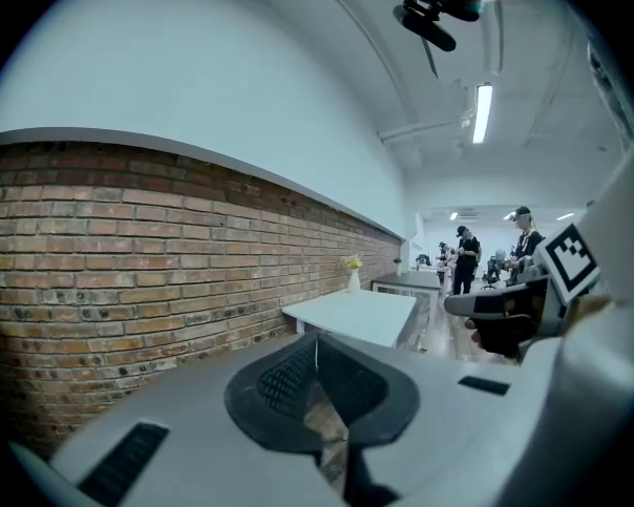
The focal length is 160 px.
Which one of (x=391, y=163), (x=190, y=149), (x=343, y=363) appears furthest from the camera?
(x=391, y=163)

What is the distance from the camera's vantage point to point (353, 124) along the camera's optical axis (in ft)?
4.355

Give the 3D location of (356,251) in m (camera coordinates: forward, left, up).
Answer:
(1.604, -0.405, 0.022)

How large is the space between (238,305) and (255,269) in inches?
7.75

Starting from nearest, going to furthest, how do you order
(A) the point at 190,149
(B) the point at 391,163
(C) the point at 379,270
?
(A) the point at 190,149 < (C) the point at 379,270 < (B) the point at 391,163

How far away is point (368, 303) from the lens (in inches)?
39.06

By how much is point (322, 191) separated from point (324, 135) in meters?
0.444

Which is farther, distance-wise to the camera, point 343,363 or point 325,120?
point 325,120

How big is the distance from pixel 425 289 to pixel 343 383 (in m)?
1.875

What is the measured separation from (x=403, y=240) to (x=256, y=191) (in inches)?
134.48

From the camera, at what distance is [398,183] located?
9.147 feet

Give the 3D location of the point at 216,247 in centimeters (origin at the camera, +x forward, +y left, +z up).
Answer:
(61.5, 43.2, 2.8)

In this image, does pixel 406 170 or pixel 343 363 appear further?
pixel 406 170

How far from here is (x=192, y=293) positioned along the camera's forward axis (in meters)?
0.530

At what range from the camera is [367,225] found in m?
1.847

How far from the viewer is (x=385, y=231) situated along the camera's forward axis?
90.65 inches

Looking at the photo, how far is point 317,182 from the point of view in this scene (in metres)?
0.907

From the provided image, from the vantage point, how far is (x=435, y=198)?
9.789 feet

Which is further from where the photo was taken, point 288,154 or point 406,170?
point 406,170

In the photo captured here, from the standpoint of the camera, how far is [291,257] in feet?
3.089

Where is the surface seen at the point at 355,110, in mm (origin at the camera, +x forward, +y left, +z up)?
(1395, -430, 1590)

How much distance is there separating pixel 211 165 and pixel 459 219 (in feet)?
20.358

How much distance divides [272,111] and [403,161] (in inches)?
138.85
